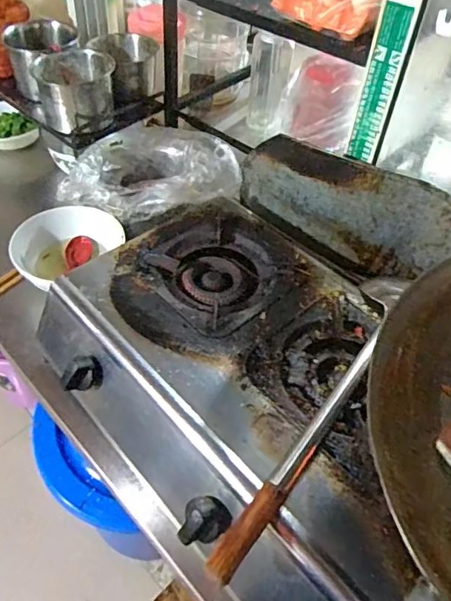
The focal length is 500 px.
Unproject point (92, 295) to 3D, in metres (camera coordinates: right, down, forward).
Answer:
(-0.168, -0.007, 0.624)

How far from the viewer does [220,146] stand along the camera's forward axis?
2.751ft

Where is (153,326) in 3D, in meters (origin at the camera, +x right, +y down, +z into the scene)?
(-0.088, 0.029, 0.604)

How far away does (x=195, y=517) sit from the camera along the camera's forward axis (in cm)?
49.0

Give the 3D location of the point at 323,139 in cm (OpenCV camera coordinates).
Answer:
(19.0, -31.7, 96.0)

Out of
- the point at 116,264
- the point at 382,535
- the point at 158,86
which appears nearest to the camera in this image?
the point at 382,535

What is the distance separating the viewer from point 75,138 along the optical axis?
0.781 meters

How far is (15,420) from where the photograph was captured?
143.3 centimetres

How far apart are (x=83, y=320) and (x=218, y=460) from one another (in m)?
0.234

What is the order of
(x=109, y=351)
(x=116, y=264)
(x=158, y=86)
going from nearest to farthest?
1. (x=109, y=351)
2. (x=116, y=264)
3. (x=158, y=86)

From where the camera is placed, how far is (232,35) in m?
1.098

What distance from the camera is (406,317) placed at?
49.0 centimetres

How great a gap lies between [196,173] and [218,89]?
0.470m

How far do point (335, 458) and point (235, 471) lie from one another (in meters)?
0.101

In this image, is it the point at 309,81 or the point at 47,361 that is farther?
the point at 309,81

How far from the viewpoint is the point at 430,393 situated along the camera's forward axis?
51.3 cm

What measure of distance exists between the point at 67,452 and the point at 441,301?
645mm

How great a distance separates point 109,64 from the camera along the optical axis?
2.617 feet

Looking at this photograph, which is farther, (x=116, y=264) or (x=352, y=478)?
(x=116, y=264)

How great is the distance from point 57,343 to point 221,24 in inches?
32.88

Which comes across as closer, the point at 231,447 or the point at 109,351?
the point at 231,447

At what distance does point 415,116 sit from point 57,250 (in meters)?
0.691

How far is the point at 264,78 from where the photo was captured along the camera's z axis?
106.3 cm
